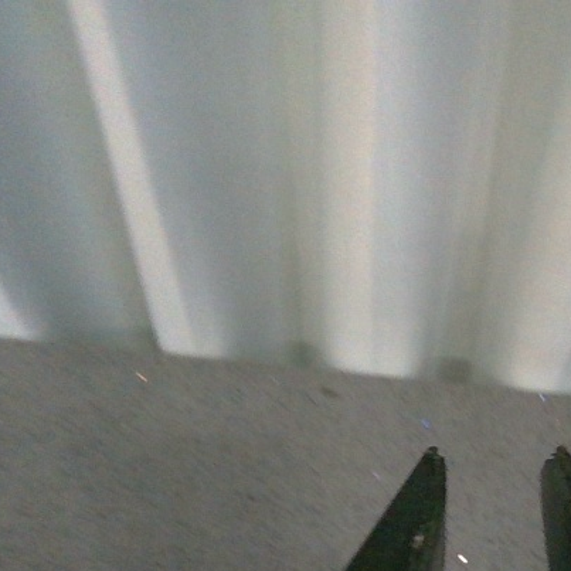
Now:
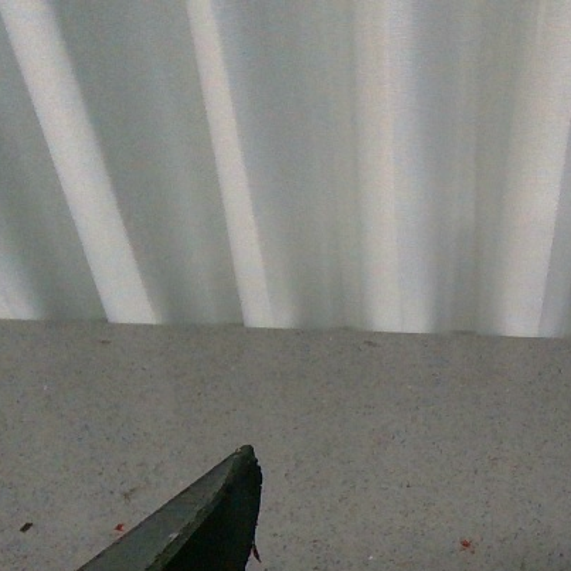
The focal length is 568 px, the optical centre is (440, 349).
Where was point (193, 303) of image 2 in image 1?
[85, 313]
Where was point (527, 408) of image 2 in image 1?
[542, 523]
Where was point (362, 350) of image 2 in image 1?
[314, 404]
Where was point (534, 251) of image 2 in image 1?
[568, 287]
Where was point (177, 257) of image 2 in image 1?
[56, 250]
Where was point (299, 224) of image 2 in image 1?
[231, 221]
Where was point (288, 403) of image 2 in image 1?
[195, 499]
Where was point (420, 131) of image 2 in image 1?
[415, 100]
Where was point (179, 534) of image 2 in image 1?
on the gripper
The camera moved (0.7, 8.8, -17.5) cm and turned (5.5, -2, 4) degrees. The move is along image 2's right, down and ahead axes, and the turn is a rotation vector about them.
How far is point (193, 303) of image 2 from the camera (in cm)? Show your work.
Same point in image 1: (85, 313)
Lens distortion: small
Corrected for the turn = (85, 313) rotated by (-5.5, 2, -4) degrees = (112, 391)
Parallax in y = 391 - 303 = 88 px
Pixels from centre = 391 - 349 = 42 px
Depth = (focal length * move down - pixels from centre * move ahead) / parallax = (568 * 8.8 - 42 * (-17.5)) / 88 = (4998.4 - (-735)) / 88 = 5733.4 / 88 = 65.2 cm
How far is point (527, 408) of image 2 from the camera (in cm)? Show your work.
Same point in image 1: (542, 523)
Lens distortion: small
Corrected for the turn = (542, 523) rotated by (-5.5, 2, -4) degrees = (581, 577)
Parallax in y = 577 - 408 = 169 px
Pixels from centre = 577 - 349 = 228 px
Depth = (focal length * move down - pixels from centre * move ahead) / parallax = (568 * 8.8 - 228 * (-17.5)) / 169 = (4998.4 - (-3990)) / 169 = 8988.4 / 169 = 53.2 cm
